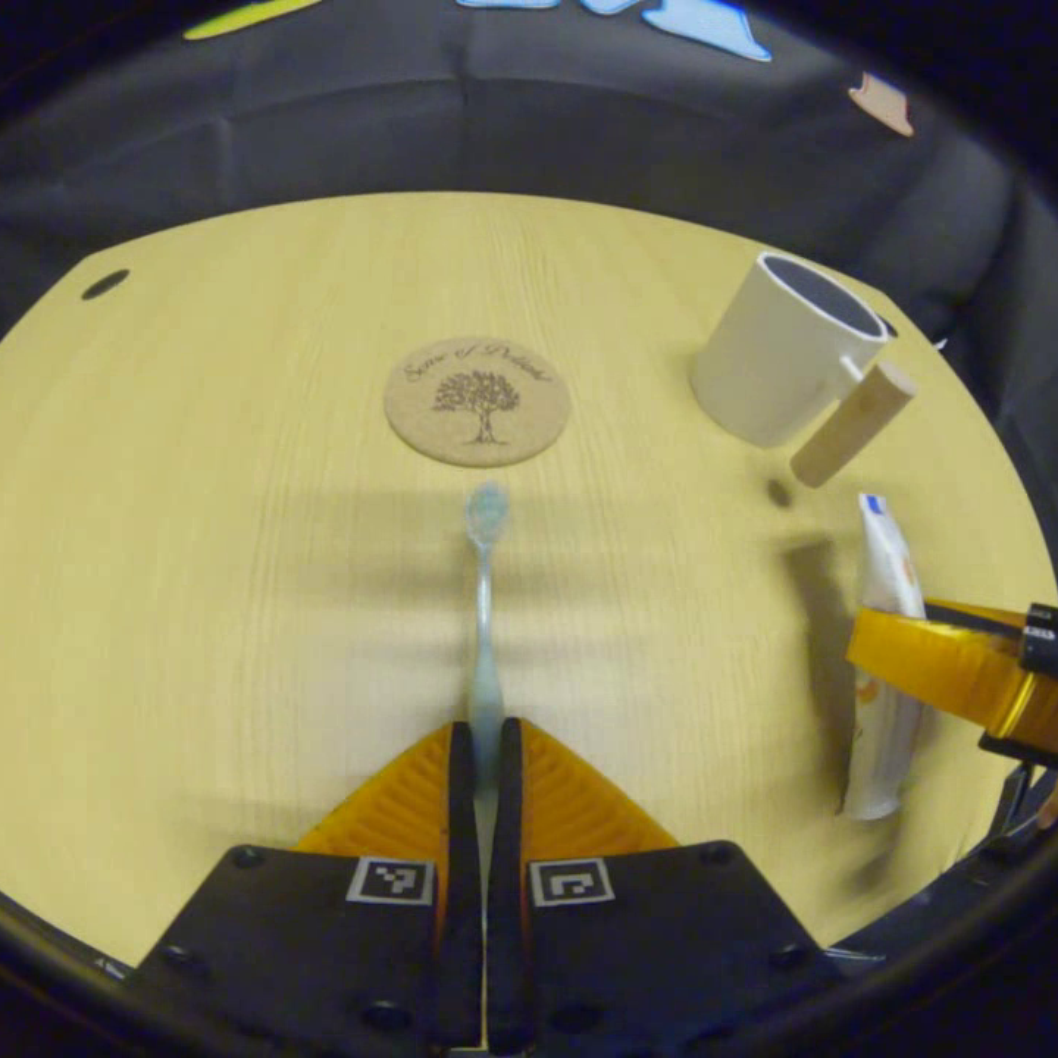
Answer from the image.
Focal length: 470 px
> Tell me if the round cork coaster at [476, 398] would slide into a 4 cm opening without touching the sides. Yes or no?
No
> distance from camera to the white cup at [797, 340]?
About 16.9 cm
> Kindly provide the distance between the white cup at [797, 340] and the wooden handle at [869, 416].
About 5.7 cm
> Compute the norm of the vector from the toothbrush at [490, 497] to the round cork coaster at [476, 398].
About 7.0 cm
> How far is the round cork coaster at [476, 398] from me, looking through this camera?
About 22.8 cm
